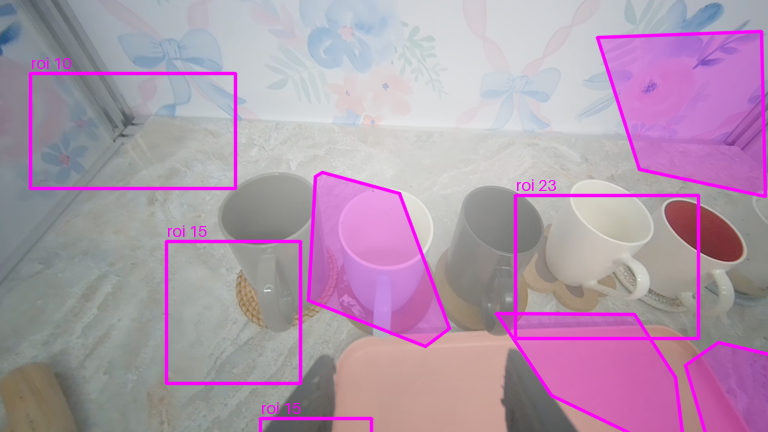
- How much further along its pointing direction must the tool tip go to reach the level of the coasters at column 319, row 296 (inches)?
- about 7.7 inches
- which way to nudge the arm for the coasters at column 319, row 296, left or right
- left
